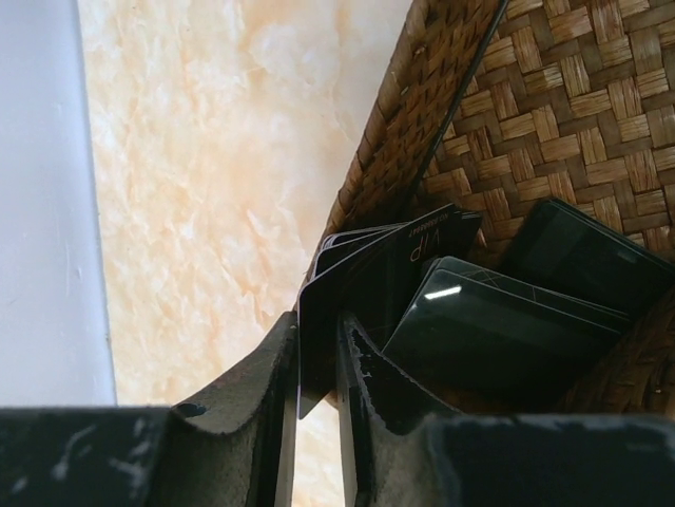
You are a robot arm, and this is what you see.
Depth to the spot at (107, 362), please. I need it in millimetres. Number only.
460
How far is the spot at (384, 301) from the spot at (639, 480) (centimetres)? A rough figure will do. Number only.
14
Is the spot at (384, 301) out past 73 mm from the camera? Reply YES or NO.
YES
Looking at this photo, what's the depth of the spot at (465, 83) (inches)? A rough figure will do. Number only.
7
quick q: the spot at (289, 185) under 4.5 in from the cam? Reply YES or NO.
NO
